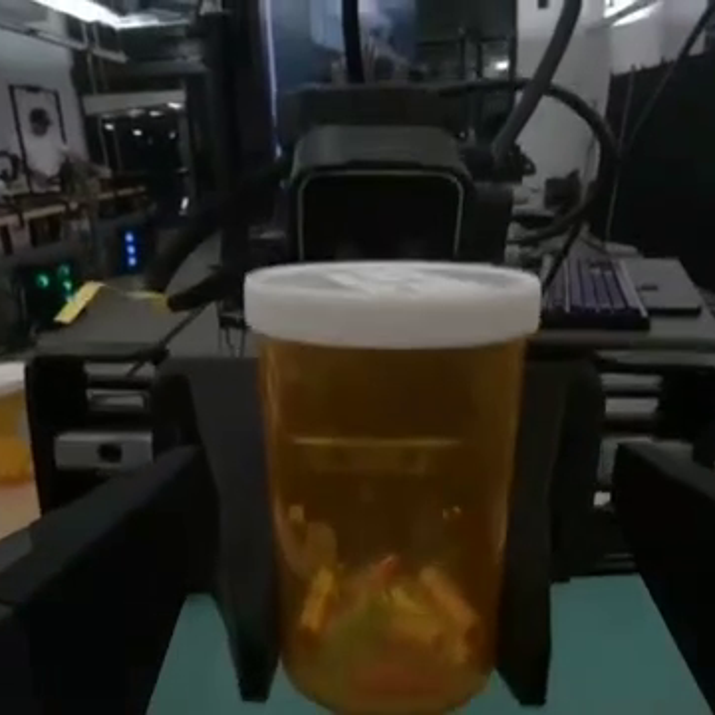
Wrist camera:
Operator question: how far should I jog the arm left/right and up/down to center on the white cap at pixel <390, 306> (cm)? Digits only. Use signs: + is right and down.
-1, -3
